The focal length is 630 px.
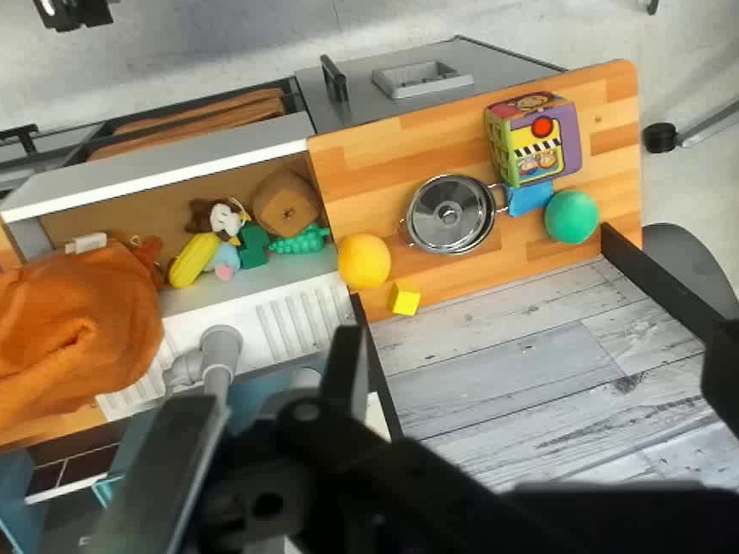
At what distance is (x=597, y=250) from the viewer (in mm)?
793

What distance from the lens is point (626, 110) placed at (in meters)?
0.718

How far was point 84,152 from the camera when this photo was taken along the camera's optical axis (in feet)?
3.022

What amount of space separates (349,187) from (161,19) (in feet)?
2.172

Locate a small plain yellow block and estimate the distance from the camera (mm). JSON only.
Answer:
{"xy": [405, 299], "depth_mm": 771}

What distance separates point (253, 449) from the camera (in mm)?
114

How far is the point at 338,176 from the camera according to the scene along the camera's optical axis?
708 millimetres

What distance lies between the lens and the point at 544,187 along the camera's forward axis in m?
0.726

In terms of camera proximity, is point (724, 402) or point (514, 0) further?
point (514, 0)

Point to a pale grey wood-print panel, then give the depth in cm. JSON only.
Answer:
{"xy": [542, 384], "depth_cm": 63.8}

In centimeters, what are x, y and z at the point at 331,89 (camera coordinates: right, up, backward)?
(-5.3, 27.3, -92.6)

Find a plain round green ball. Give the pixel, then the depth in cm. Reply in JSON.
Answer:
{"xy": [572, 218], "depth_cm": 71.9}

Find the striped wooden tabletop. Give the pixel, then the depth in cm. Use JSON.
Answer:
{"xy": [372, 167], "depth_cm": 70.9}

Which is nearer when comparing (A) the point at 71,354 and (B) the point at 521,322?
(A) the point at 71,354

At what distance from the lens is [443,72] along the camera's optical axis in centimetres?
90.8

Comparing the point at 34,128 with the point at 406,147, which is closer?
the point at 406,147

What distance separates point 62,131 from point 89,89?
3.93 inches

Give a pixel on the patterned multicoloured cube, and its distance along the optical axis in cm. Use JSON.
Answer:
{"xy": [534, 141], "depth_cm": 66.9}

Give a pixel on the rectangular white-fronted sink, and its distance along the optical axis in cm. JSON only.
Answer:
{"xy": [159, 170], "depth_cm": 71.3}

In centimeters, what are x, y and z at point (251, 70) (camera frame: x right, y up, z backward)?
(-21.7, 38.8, -121.0)

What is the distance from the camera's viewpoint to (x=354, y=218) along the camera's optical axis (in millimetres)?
731

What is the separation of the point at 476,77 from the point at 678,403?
49.0cm

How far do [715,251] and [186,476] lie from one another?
1.691 m
